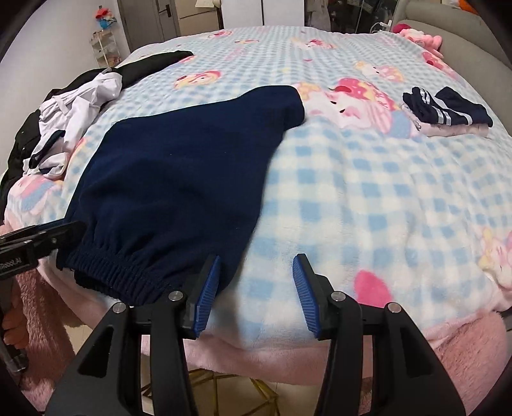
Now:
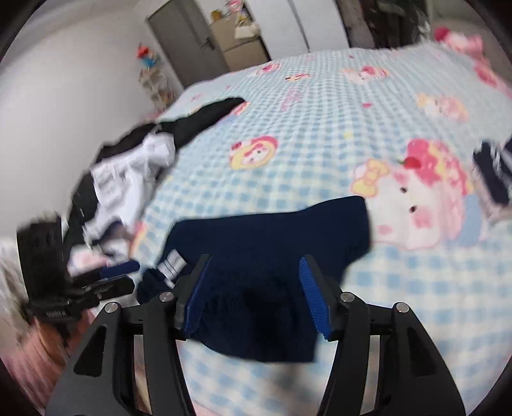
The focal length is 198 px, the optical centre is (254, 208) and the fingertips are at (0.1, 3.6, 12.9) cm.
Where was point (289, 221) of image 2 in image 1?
[227, 106]
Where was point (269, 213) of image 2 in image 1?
[209, 103]
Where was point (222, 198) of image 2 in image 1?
[165, 104]
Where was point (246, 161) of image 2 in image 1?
[190, 83]
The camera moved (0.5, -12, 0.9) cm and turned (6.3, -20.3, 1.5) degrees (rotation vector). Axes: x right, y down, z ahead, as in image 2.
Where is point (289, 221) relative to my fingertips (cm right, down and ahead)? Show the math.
Match in image 1: (227, 106)
Lens distortion: too large to triangulate
Depth by eye ≈ 22.2 cm
Right of the camera = (x - centre x) * depth / focal length = (289 - 254) * 22.2 / 198 = 3.9 cm
Down from the camera = (y - centre y) * depth / focal length = (221 - 208) * 22.2 / 198 = 1.5 cm
Offset = (right, down, depth) - fingertips = (3.9, 1.5, 22.2) - (0.1, 3.6, 12.9) = (3.8, -2.1, 9.3) cm
If I closed now, would that point be between the fingertips? no
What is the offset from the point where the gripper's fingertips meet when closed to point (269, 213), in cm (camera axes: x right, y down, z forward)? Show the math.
Match in image 1: (209, 103)
Lens distortion: too large to triangulate
Depth by eye ≈ 24.6 cm
Right of the camera = (x - centre x) * depth / focal length = (269 - 254) * 24.6 / 198 = 1.9 cm
Down from the camera = (y - centre y) * depth / focal length = (213 - 208) * 24.6 / 198 = 0.6 cm
Offset = (right, down, depth) - fingertips = (1.9, 0.6, 24.6) - (0.1, 3.6, 12.9) = (1.8, -3.0, 11.7) cm
If I closed now, would that point be between the fingertips? no
